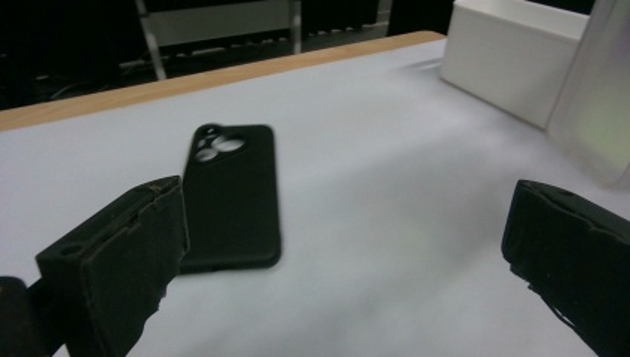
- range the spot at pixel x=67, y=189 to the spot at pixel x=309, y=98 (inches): 10
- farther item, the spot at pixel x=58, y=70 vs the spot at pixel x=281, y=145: spot at pixel x=58, y=70
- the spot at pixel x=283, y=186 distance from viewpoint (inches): 11
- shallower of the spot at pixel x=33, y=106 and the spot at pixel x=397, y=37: spot at pixel x=33, y=106
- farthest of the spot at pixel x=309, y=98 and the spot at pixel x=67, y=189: spot at pixel x=309, y=98
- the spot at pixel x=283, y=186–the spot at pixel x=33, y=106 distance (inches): 14
